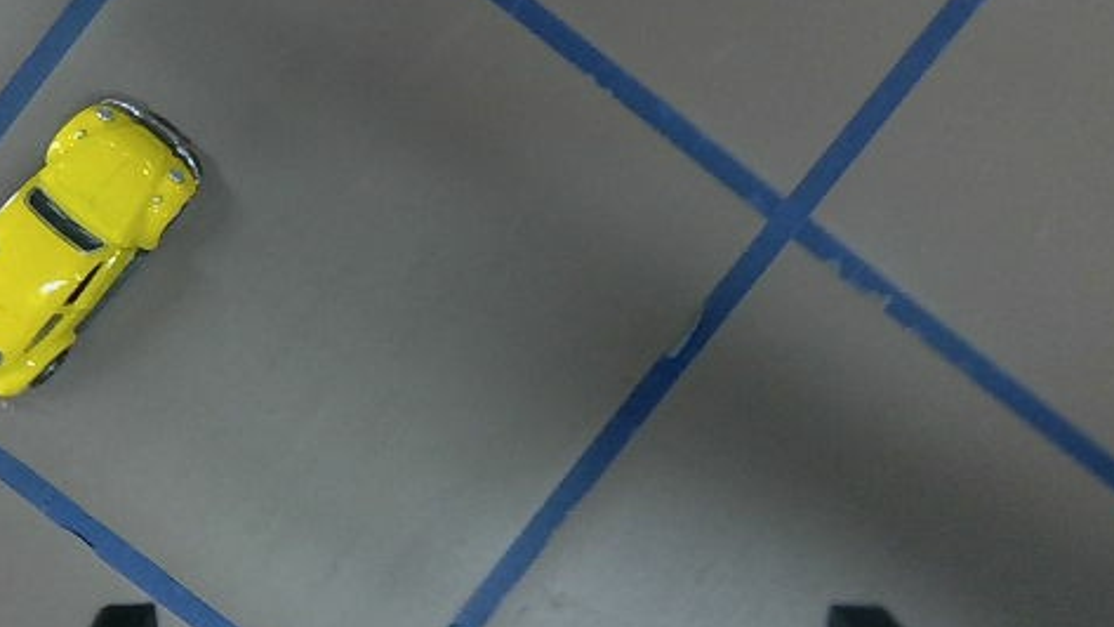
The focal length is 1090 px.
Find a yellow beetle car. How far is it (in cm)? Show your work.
Pixel: (3, 314)
Edge pixels: (2, 207), (107, 295)
Size in the image = sqrt((107 - 2)^2 + (295 - 207)^2) = 137 px
Real size ≈ 4.4 cm
Distance from the camera = focal length * real size / size in the image = 1090 * 4.4 / 137 = 35.0 cm
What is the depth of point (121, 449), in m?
0.388
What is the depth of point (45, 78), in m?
0.382
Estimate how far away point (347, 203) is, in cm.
38.4
